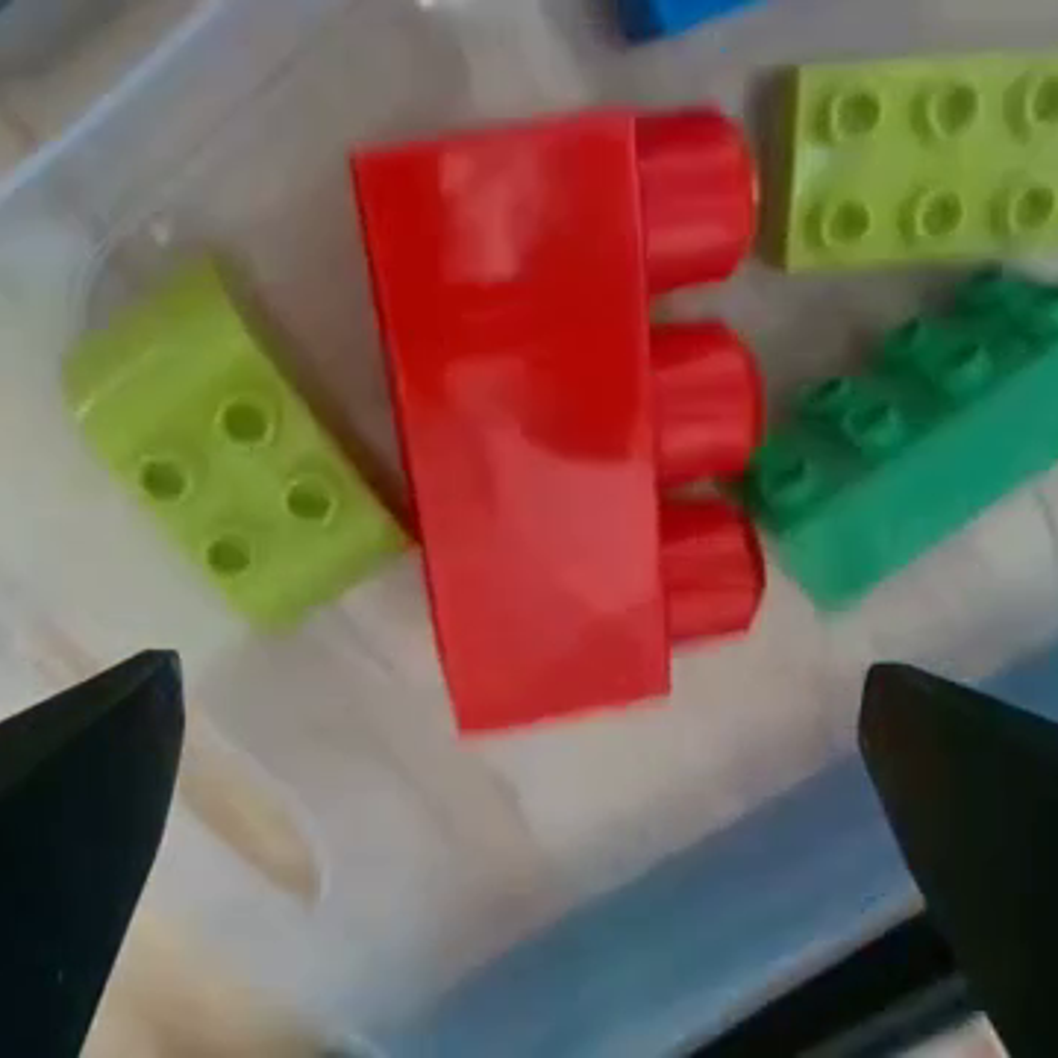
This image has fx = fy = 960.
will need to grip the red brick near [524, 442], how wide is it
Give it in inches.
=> 2.2 inches.
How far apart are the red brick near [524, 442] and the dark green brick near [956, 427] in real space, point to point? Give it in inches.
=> 2.8 inches.
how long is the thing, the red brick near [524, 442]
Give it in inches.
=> 3.6 inches.
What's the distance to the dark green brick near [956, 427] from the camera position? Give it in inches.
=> 6.0 inches.
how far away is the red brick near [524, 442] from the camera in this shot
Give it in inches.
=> 5.5 inches.
